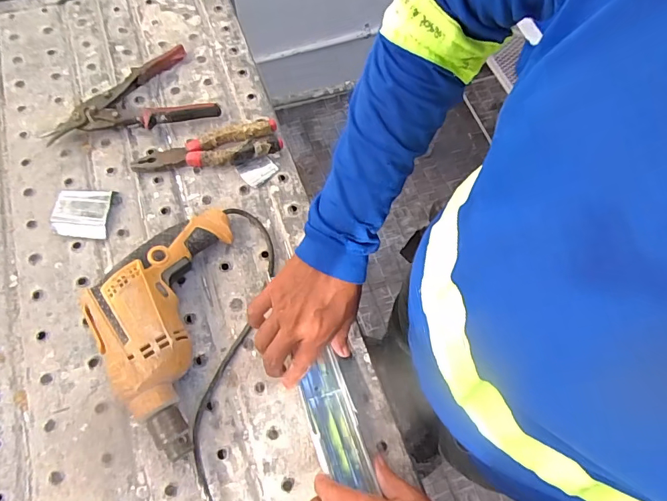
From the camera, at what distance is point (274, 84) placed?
5.201ft

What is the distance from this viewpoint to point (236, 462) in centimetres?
43.9

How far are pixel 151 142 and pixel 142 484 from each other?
42.2 centimetres

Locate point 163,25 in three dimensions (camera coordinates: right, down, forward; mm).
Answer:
(-271, -359, 696)

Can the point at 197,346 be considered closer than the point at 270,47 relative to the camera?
Yes

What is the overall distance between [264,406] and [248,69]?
0.484 meters

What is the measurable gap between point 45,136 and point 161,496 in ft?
1.581

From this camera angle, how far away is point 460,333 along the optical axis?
0.288 meters

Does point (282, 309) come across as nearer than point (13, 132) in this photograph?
Yes

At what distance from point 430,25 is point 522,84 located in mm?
129

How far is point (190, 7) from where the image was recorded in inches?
28.13

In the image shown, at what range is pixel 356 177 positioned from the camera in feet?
1.257

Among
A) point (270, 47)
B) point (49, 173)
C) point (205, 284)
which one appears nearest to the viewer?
point (205, 284)

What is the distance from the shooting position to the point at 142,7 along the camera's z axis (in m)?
0.712

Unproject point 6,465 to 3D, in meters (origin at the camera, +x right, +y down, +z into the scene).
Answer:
(-0.322, 0.212, 0.430)

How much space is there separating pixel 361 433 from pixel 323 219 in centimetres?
22.6

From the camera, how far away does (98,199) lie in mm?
542

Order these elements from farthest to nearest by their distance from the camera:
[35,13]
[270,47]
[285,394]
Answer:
[270,47]
[35,13]
[285,394]

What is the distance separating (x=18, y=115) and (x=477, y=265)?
2.172 feet

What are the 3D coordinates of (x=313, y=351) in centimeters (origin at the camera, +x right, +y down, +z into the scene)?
(-2.0, 9.8, 42.5)

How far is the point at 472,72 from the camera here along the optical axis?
0.368 metres

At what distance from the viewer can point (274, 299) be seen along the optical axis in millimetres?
420
